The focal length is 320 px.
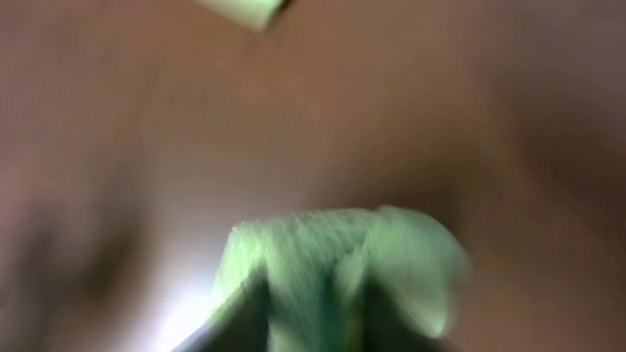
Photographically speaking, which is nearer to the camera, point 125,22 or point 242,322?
point 242,322

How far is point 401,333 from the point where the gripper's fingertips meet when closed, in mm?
36

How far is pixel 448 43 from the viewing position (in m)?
0.32

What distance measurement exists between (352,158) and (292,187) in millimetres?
63

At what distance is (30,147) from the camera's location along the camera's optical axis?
0.34 m

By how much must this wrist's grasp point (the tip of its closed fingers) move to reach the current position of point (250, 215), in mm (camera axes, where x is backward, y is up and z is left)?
(-204, -4, 56)

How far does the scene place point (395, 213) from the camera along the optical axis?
11.34 inches

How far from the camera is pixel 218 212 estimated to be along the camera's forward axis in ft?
0.99

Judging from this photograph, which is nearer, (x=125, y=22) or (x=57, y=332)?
(x=57, y=332)

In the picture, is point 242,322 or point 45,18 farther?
point 45,18

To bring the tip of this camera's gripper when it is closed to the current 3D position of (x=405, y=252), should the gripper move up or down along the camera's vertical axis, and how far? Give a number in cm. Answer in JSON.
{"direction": "down", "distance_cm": 3.4}

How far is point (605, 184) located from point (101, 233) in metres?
0.47

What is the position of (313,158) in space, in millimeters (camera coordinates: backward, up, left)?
(-306, 15, -3)

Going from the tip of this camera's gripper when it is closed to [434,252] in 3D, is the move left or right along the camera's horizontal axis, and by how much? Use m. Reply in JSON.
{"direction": "right", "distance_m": 0.109}

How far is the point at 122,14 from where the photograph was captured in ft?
1.19

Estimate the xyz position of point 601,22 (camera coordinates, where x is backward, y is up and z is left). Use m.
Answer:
(-0.312, 0.150, -0.288)

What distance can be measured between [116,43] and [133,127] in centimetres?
10.7

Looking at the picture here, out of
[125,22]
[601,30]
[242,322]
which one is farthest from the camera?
[125,22]

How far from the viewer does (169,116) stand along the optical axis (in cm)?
32.9

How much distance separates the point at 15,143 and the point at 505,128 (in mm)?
502

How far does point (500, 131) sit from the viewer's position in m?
0.30

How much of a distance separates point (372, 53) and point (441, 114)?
0.310ft

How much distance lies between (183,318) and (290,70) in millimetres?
258

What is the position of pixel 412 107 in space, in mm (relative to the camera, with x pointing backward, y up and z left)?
(-309, 66, -100)

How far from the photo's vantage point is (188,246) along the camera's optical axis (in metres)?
0.30

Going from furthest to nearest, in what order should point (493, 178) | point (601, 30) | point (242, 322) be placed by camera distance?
point (601, 30), point (493, 178), point (242, 322)

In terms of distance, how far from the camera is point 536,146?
0.954 feet
